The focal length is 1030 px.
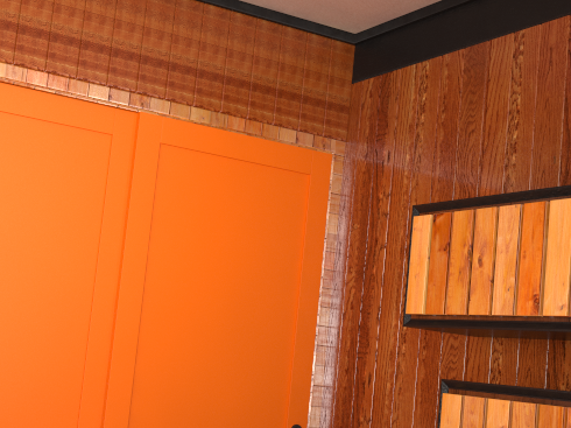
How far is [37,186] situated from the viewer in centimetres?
361

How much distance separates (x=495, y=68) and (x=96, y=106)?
4.62 ft

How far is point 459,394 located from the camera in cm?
306

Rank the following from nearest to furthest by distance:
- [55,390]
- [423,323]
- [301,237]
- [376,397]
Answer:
1. [423,323]
2. [55,390]
3. [376,397]
4. [301,237]

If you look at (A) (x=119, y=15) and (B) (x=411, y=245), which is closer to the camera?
(B) (x=411, y=245)

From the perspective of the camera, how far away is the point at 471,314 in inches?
120

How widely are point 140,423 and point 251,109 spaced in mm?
1280

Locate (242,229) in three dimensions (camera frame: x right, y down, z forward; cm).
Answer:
(-17, 6, 402)

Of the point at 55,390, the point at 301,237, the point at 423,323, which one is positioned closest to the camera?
the point at 423,323

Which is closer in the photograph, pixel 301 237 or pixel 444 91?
pixel 444 91

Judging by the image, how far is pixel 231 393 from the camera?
393 centimetres

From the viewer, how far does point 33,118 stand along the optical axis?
11.9 feet

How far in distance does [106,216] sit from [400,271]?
1.10 metres

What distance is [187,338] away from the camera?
12.6ft

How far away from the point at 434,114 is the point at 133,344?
4.51 feet

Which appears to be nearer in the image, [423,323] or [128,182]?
[423,323]

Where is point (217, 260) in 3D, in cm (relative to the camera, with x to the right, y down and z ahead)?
(-26, 18, 394)

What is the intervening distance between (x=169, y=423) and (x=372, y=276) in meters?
0.95

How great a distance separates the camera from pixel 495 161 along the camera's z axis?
11.6 ft

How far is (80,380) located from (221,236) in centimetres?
78

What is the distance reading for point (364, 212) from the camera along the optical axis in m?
4.10

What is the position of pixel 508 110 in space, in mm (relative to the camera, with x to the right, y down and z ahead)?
(732, -342, 3519)

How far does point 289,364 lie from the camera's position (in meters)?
4.08
